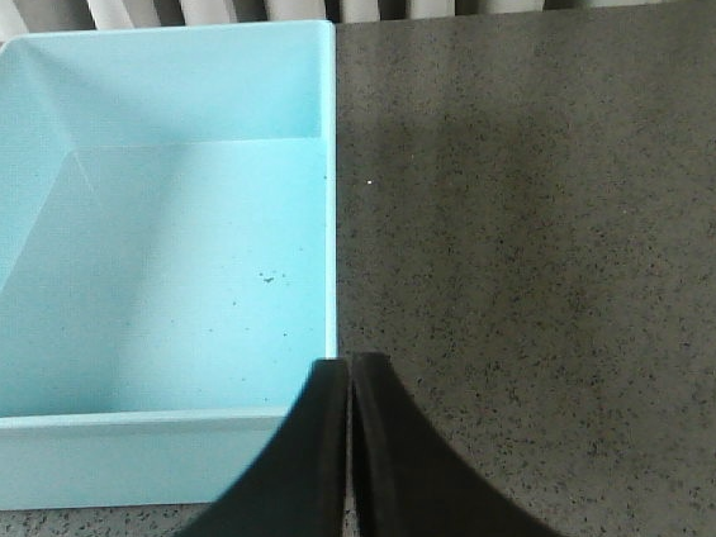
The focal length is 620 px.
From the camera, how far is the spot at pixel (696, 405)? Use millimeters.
340 mm
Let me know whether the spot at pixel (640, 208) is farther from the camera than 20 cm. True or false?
true
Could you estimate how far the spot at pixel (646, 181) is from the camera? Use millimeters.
459 mm
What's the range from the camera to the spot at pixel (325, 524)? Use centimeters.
6.6 cm
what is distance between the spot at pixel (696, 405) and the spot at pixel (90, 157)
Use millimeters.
466 mm
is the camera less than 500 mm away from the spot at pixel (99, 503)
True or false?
true
